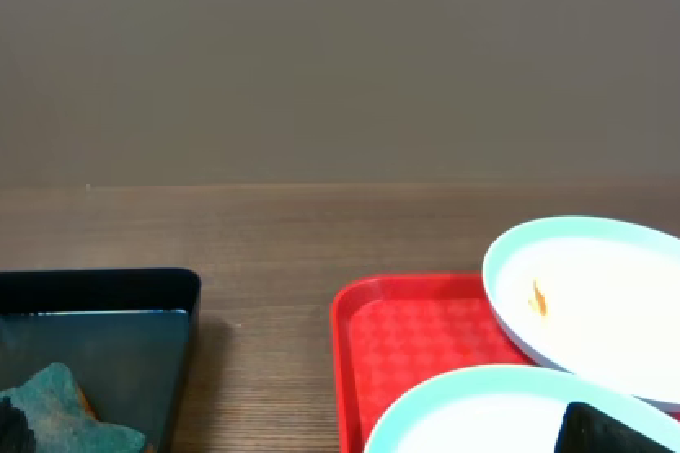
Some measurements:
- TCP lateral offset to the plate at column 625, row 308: right 240 millimetres
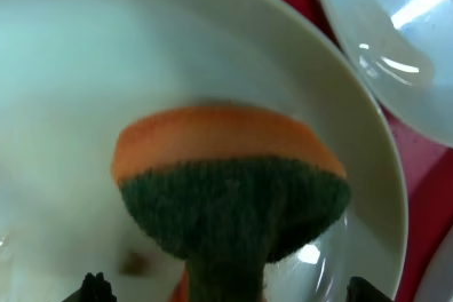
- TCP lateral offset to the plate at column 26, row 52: left 44 millimetres
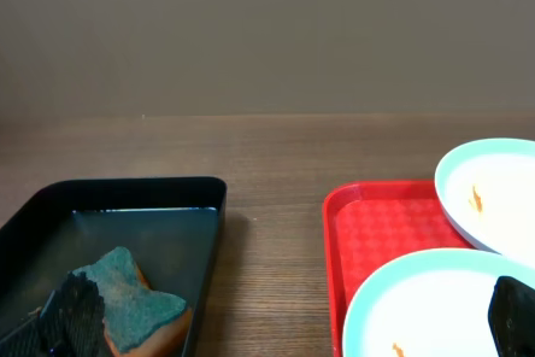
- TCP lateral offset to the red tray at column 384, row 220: right 87 millimetres
